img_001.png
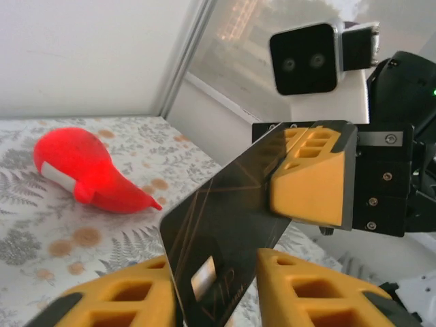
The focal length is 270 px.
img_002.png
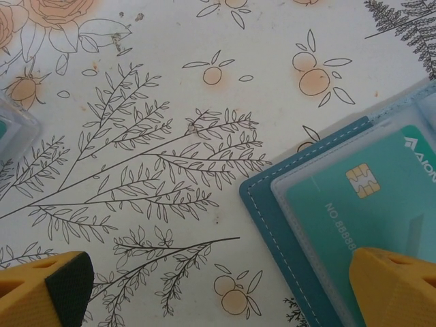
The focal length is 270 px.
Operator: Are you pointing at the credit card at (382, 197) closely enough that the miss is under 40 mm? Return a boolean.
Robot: false
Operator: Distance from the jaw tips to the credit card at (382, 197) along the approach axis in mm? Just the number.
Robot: 13
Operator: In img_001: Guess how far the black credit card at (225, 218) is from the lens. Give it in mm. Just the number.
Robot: 89
